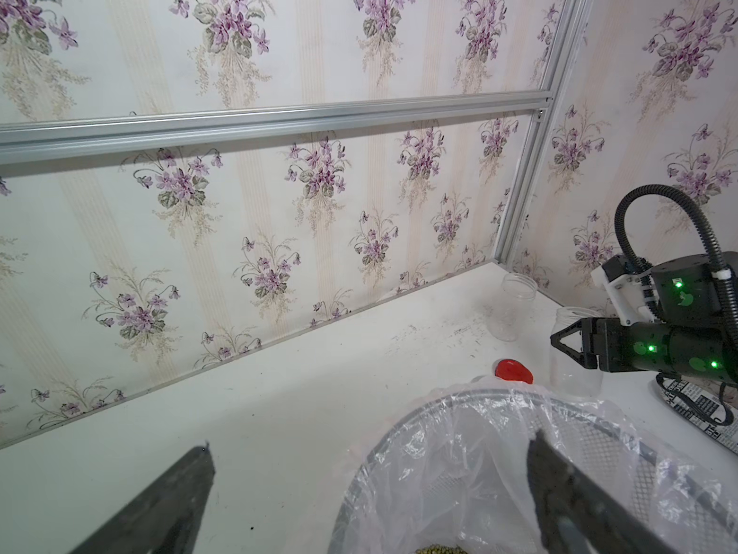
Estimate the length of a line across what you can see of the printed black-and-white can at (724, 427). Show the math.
Physical size ≈ 5.7 cm
Edge pixels: (716, 441), (737, 409)
Size in pixels = √((737 - 716)² + (441 - 409)²) = 38 px
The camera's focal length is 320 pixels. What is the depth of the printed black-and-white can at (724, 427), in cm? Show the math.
Distance = focal length · physical size / size in pixels = 320 · 5.7 / 38 = 48.0 cm
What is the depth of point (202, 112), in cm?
42.8
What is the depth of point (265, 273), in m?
0.590
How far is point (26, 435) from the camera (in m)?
0.485
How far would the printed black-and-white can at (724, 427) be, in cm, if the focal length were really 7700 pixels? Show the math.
Distance = focal length · physical size / size in pixels = 7700 · 5.7 / 38 = 1155.0 cm
